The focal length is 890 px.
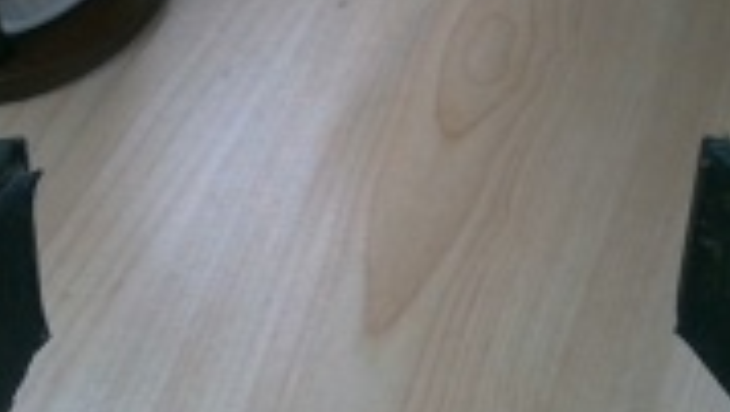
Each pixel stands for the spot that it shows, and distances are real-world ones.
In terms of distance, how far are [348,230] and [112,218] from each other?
55 mm

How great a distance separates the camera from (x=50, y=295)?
0.19m

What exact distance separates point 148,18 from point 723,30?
0.526ft

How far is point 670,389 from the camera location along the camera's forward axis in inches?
8.02

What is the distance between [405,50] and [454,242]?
0.187 feet

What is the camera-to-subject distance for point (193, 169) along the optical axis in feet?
0.69

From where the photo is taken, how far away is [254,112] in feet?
0.72

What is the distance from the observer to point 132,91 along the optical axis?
8.57 inches

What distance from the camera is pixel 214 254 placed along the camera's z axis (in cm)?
20.2

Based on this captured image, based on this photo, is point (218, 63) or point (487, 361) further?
point (218, 63)

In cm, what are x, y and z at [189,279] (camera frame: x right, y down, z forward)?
(-4.0, 1.7, 19.8)

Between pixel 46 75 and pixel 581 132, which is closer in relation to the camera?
pixel 46 75

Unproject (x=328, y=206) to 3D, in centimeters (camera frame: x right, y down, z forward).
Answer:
(-0.9, 0.0, 21.1)

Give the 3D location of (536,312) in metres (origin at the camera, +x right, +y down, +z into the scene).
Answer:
(0.038, 0.024, 0.207)

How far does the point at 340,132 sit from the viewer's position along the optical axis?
0.22 meters

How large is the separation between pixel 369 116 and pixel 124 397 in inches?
3.59

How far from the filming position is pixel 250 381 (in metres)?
0.19

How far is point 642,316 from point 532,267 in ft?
0.09

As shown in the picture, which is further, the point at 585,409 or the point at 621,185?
the point at 621,185

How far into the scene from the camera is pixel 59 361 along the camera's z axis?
185mm

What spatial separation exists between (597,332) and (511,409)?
2.8 cm
